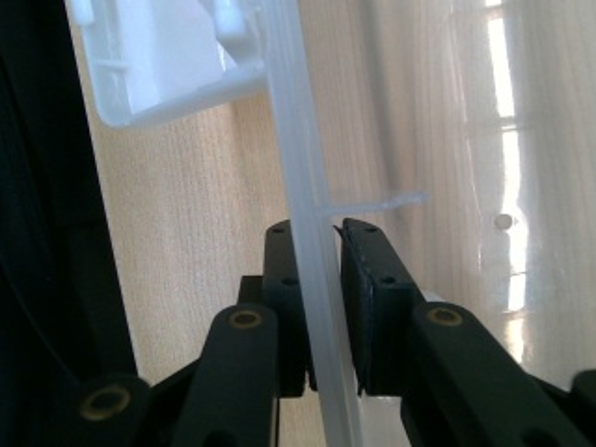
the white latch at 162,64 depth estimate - 0.088 metres
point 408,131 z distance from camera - 0.158 metres
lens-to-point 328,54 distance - 0.155 metres
